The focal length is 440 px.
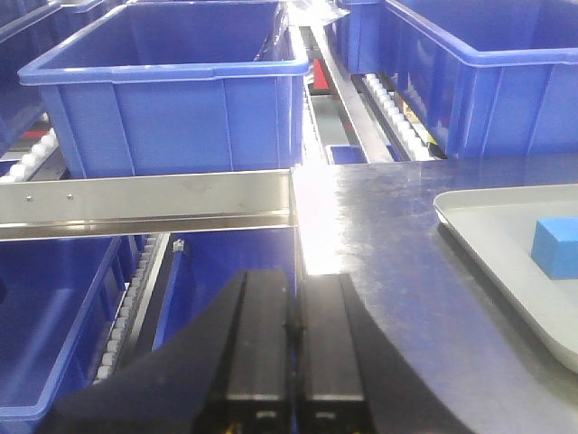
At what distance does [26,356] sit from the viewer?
1.077m

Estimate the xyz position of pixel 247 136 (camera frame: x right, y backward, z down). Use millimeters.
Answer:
(-42, -600, -79)

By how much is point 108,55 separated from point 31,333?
76.9 cm

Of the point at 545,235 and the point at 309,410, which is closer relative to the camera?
the point at 309,410

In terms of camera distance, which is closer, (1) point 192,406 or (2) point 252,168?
(1) point 192,406

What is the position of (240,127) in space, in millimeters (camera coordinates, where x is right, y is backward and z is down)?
(-50, -591, -90)

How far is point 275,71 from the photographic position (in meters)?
0.543

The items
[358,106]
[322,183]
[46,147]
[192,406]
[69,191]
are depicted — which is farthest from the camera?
[358,106]

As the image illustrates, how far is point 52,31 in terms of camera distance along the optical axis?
38.61 inches

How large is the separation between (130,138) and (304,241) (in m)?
0.301

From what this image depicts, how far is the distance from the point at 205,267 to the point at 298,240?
2.661 feet

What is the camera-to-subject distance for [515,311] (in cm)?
33.0

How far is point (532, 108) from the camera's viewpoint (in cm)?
59.0

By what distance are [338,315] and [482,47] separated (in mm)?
1008

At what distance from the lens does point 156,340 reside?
34.36 inches

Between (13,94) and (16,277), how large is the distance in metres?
0.691

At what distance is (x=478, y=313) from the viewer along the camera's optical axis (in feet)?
1.085

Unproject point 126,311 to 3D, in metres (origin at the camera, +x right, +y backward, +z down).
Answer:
(-0.414, -1.230, 0.316)

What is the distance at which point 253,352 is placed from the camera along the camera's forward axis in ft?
0.289

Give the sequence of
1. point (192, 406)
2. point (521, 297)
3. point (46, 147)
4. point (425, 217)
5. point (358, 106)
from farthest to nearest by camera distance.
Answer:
1. point (358, 106)
2. point (46, 147)
3. point (425, 217)
4. point (521, 297)
5. point (192, 406)

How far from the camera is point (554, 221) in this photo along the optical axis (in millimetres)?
357

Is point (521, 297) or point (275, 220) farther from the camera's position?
point (275, 220)
